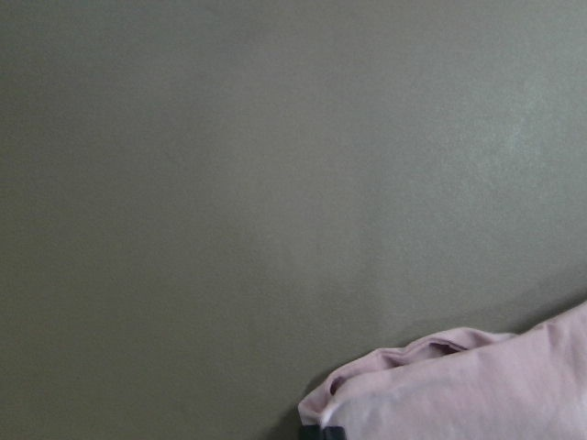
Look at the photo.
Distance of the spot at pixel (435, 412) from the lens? approx. 16.4 cm
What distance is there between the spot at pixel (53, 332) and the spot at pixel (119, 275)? approx. 3.0 cm
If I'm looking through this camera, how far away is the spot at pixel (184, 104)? approx. 17.4 cm
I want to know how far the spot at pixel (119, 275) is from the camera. approx. 16.1 cm
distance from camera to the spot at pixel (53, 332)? approx. 15.4 cm
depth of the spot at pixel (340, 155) approx. 18.1 cm
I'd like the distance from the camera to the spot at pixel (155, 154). approx. 16.9 cm
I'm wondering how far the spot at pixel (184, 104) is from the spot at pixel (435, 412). approx. 15.7 cm
